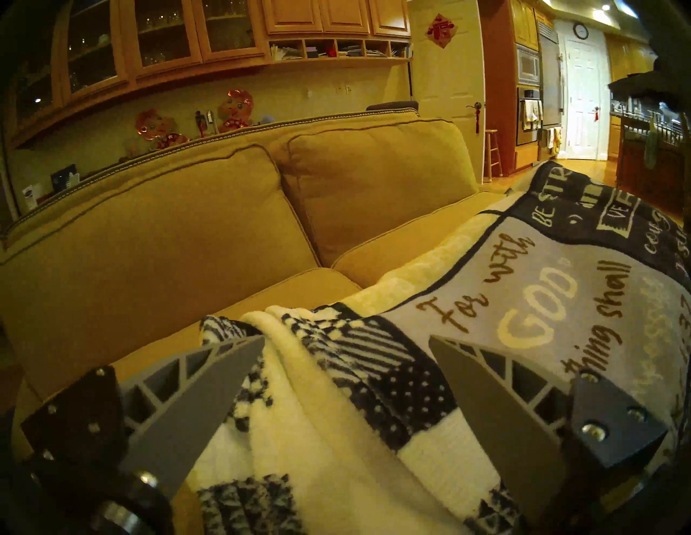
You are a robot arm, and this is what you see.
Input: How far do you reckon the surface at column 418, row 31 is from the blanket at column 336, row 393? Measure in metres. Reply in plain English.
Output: Best guess: 3.20 m.
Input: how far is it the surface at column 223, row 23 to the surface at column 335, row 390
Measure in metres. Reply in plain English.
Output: 2.11 m or so.
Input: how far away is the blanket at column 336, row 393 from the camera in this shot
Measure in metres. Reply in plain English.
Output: That's 0.16 m.
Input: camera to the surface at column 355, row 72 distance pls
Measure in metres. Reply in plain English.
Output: Estimated at 2.14 m.
